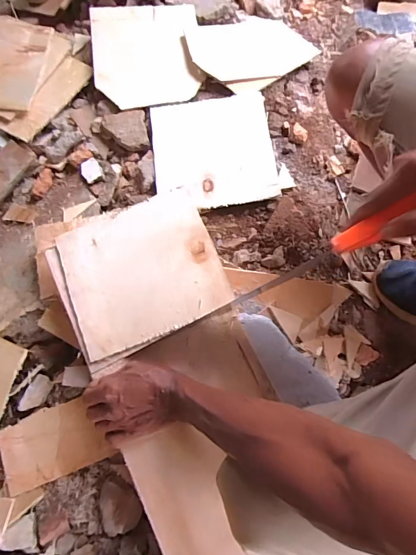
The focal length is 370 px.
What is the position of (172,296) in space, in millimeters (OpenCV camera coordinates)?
(-49, 27, 510)

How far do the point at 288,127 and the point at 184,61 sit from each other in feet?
0.825

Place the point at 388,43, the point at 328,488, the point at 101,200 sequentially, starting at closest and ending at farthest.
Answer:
the point at 328,488
the point at 388,43
the point at 101,200

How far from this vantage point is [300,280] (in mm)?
614

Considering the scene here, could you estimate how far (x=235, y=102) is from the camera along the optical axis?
70.5 cm

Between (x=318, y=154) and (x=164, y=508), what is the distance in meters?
0.653

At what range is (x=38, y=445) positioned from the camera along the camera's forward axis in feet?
1.810

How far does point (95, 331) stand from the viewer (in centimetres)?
49.4

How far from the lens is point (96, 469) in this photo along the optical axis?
1.817ft

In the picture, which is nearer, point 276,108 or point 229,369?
point 229,369

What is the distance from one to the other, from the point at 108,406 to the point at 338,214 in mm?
517

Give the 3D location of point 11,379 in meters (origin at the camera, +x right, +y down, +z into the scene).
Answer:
(-0.304, 0.159, 0.570)

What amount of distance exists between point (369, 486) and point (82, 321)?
0.389 meters

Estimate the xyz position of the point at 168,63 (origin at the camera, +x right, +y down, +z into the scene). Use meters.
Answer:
(-0.079, -0.431, 0.741)

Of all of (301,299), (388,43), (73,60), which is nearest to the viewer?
(388,43)

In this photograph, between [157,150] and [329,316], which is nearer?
[329,316]

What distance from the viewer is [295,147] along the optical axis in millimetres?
711

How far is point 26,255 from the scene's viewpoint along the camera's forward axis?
2.090ft

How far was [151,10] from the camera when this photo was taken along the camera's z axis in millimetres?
756

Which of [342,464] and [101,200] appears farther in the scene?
[101,200]

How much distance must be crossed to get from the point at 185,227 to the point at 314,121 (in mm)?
406

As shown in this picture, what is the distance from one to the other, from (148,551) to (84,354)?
0.939 feet

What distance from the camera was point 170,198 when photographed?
53.3 cm
